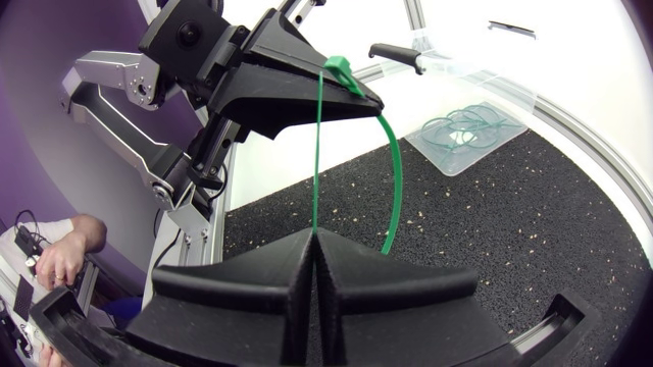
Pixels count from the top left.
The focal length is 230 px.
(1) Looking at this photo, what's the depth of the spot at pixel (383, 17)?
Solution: About 60.5 cm
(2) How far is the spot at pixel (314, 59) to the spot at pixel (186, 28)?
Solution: About 8.3 cm
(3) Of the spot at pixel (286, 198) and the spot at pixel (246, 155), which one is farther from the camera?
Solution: The spot at pixel (246, 155)
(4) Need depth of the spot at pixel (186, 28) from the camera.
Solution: About 10.2 cm
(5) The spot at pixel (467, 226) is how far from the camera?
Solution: About 23.1 cm
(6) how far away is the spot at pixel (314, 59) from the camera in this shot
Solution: About 10.0 cm
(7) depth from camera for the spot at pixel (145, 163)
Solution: About 27.8 cm
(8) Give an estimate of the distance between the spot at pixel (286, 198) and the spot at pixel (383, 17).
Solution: About 64.0 cm
